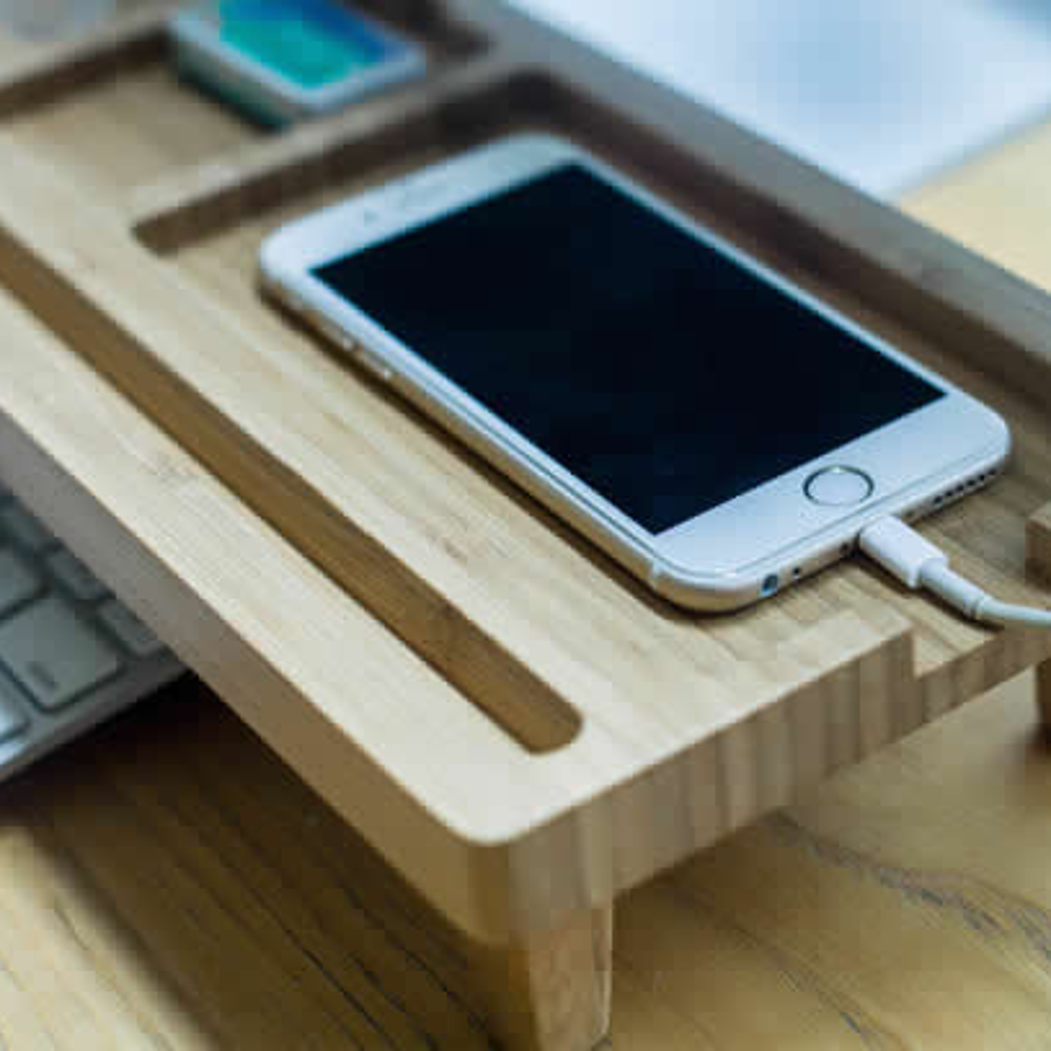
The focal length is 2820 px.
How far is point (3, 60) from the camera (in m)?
0.58
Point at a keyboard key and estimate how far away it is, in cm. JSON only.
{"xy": [52, 652], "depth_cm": 49.2}
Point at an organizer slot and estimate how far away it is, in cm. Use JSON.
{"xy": [716, 202], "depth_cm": 52.4}
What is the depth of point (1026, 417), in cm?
47.3
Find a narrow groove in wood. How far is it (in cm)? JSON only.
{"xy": [220, 448], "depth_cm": 47.5}
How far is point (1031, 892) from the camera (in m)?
0.46
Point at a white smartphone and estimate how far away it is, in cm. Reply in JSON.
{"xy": [633, 367], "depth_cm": 48.0}
